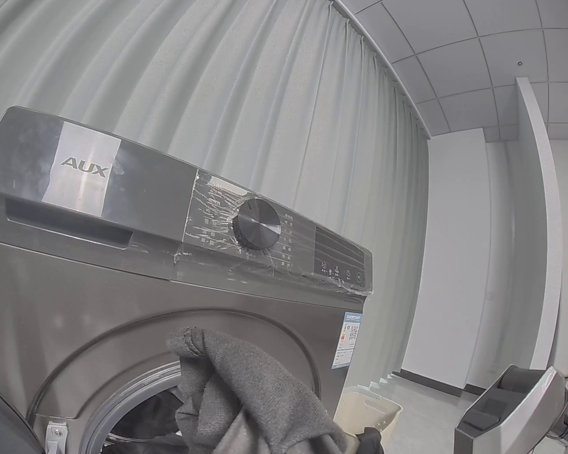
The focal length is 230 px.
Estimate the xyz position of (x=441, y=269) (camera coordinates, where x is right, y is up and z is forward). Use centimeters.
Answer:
(168.2, -39.4, 215.1)

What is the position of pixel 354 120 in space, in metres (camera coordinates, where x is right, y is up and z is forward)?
(0.462, 0.714, 1.462)

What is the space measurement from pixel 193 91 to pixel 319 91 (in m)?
0.768

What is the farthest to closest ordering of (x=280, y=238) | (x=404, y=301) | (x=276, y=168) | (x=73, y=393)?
(x=404, y=301) > (x=276, y=168) > (x=280, y=238) > (x=73, y=393)

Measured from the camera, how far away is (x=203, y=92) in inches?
31.89

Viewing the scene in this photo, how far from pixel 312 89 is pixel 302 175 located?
0.543m

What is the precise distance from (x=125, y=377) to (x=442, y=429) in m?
1.880

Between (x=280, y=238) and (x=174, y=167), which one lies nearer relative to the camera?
(x=174, y=167)

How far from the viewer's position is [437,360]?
1.834 meters

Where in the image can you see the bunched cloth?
[245, 389]

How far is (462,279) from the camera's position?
1.966 meters

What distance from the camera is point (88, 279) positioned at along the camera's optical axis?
15.8 cm

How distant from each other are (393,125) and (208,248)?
7.260 ft

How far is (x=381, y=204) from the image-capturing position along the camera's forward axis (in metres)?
1.637

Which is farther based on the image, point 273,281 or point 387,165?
point 387,165

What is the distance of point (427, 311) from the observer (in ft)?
6.878

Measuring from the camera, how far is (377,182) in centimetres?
161.0

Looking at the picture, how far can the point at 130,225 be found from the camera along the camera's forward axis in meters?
0.180
